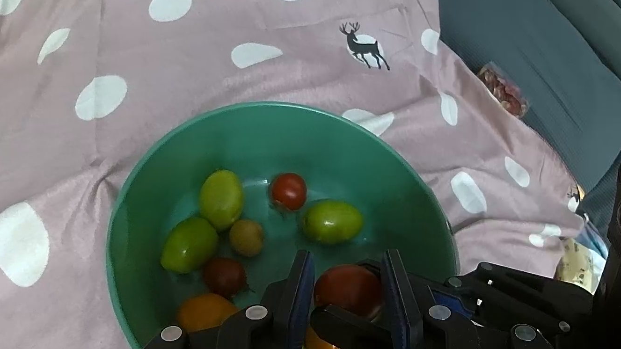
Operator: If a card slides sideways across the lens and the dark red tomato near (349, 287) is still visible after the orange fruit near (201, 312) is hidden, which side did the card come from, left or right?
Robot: left
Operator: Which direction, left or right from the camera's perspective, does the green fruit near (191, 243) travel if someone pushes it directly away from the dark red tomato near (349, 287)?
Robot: left
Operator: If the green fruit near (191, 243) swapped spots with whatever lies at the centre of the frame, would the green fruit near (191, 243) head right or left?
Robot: right
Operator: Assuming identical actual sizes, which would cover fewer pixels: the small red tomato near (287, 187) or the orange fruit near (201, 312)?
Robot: the small red tomato
